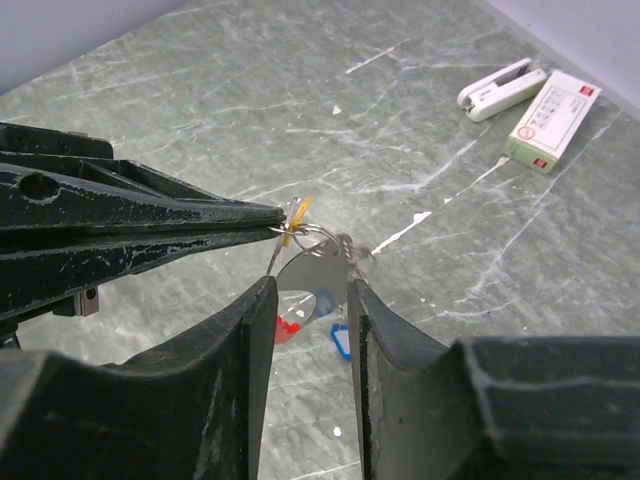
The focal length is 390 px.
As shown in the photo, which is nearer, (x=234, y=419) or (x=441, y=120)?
(x=234, y=419)

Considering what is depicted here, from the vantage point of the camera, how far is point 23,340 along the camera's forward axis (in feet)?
1.32

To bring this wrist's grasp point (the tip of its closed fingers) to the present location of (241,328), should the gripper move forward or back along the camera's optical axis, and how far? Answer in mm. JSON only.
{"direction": "back", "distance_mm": 55}

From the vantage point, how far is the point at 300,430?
13.69 inches

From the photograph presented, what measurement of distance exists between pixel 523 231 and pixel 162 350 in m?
0.41

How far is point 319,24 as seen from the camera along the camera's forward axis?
0.57 metres

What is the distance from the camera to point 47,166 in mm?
138

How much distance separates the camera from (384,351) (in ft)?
0.25

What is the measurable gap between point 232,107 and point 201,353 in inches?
19.11

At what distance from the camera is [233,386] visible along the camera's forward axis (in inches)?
3.07

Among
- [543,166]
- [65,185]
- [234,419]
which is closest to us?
[234,419]

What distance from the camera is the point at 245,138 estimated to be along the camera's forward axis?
48.8 cm

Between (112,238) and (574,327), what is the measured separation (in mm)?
395

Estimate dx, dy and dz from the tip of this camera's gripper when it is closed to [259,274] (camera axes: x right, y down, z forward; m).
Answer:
(-0.068, 0.022, 0.263)

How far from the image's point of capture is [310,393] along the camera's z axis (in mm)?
360

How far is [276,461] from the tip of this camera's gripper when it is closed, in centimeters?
26.3

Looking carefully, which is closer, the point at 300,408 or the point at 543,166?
the point at 300,408

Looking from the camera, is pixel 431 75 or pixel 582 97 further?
pixel 431 75

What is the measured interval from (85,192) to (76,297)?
0.07 metres

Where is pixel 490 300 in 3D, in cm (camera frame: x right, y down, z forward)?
(16.0, 6.2, 38.3)

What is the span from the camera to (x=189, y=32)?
58.0 cm

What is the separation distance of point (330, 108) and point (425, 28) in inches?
7.55

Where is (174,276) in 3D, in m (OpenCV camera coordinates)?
(-0.163, 0.042, 0.418)

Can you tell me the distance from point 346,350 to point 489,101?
32.2 cm

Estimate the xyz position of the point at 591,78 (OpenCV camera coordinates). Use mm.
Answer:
(339, -204, 499)

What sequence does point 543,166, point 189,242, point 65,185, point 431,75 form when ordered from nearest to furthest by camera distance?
1. point 65,185
2. point 189,242
3. point 543,166
4. point 431,75

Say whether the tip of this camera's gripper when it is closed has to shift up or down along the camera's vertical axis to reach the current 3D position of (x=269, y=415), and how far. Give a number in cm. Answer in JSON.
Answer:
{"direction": "down", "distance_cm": 14.5}
